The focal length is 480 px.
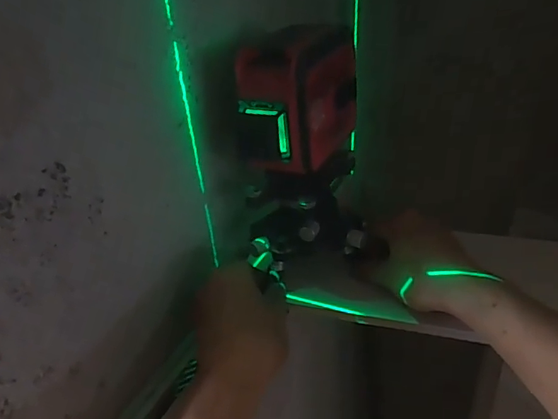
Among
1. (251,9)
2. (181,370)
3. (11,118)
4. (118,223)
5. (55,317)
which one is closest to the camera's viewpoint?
(11,118)

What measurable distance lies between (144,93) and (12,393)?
0.211m

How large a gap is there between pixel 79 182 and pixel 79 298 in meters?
0.079

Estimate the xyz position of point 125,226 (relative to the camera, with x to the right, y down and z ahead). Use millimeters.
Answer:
(-111, 12, 347)

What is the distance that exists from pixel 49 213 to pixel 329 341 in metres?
0.439

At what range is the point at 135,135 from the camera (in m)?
0.342

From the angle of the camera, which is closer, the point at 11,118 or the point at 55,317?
the point at 11,118

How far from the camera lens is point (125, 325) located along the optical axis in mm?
366

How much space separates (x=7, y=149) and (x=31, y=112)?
0.025 metres

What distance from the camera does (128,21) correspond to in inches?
12.52

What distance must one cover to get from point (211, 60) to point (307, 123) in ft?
0.360

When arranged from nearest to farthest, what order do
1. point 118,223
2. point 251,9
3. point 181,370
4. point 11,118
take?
1. point 11,118
2. point 118,223
3. point 181,370
4. point 251,9

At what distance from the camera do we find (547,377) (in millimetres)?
295

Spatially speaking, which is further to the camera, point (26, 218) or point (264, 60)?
point (264, 60)

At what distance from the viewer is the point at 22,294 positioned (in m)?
0.281

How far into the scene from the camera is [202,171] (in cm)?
42.5

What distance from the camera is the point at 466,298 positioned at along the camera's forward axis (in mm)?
342

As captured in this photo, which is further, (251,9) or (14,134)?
(251,9)

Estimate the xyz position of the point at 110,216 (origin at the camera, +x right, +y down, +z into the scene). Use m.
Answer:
(-0.117, 0.005, 0.332)

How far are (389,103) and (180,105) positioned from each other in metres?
0.344

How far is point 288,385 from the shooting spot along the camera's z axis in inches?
22.05

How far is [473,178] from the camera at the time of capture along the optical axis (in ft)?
1.977

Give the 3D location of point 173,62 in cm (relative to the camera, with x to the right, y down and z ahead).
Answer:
(-8.0, -11.2, 36.8)
